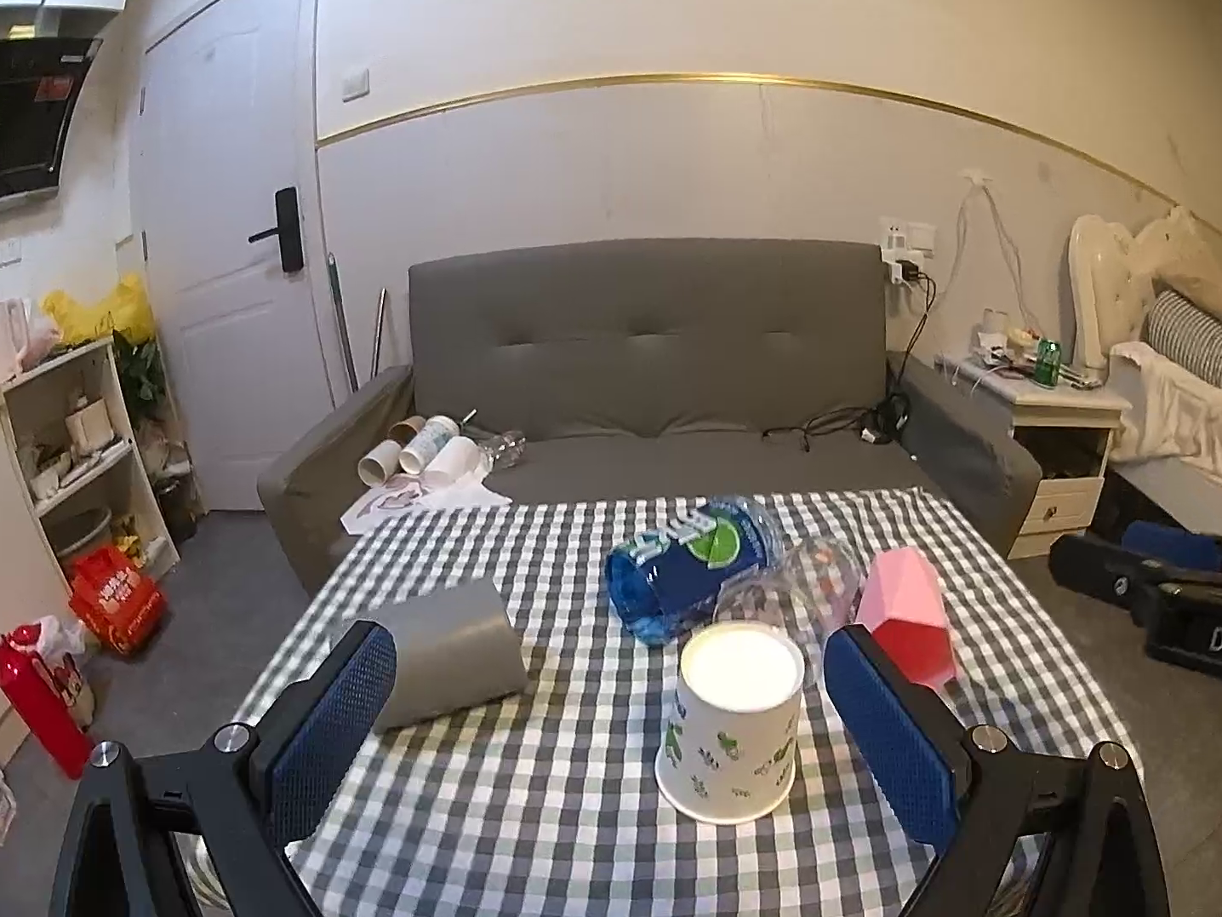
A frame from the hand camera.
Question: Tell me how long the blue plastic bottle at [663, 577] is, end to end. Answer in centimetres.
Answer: 12.4 cm.

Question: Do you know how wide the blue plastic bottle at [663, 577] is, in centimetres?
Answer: 5.9 cm.

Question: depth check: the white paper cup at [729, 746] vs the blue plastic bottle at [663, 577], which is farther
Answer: The blue plastic bottle.

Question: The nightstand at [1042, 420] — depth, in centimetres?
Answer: 89.3 cm.

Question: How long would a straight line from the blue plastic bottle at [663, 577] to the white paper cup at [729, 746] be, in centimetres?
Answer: 12.6 cm.

